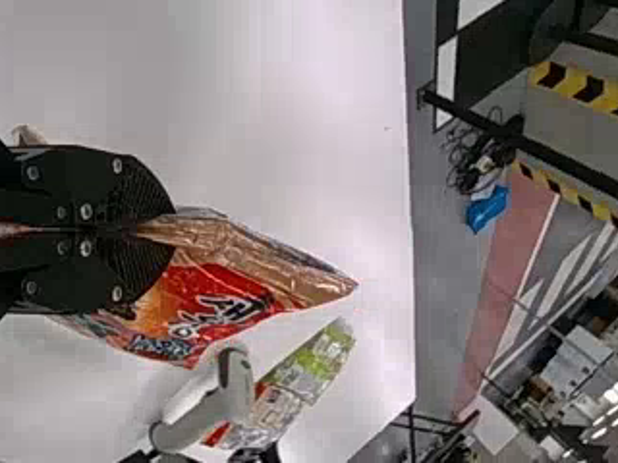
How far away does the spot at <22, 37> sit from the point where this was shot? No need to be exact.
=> 0.25 metres.
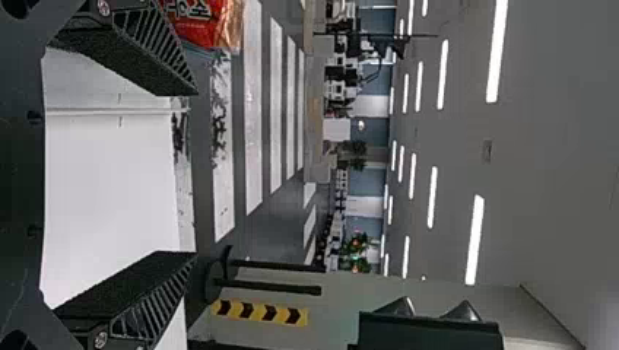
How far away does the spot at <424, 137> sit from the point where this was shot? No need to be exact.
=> 7.38 metres.
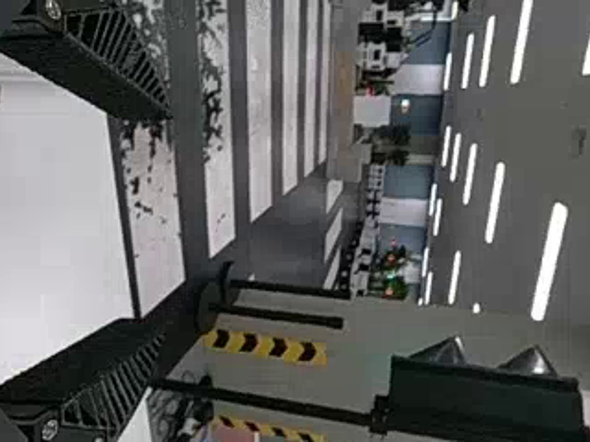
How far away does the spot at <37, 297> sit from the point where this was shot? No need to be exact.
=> 0.44 metres.
